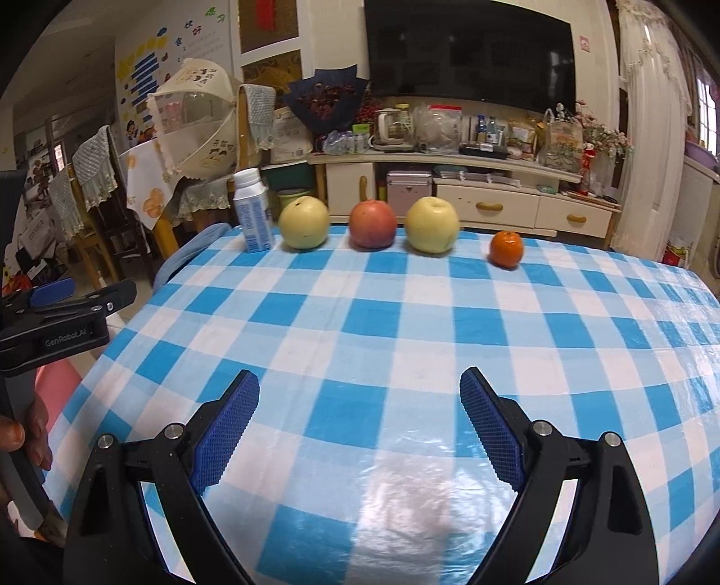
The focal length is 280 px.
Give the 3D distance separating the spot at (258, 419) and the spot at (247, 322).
0.129 m
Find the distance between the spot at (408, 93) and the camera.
1.206 m
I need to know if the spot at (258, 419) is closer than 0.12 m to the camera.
no
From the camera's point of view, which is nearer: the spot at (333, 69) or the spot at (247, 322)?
the spot at (247, 322)
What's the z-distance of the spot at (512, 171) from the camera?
1.158 m
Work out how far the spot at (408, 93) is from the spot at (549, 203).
0.962 m
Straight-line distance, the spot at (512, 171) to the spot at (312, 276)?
1.309 m
